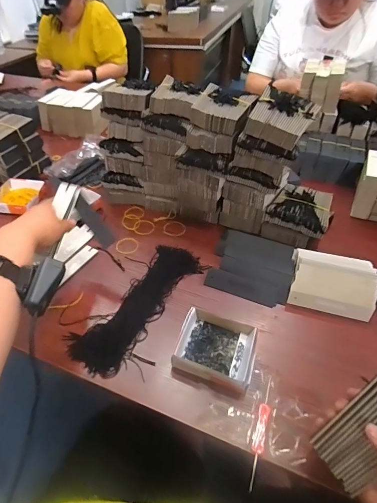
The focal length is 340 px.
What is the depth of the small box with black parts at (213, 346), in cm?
53.0
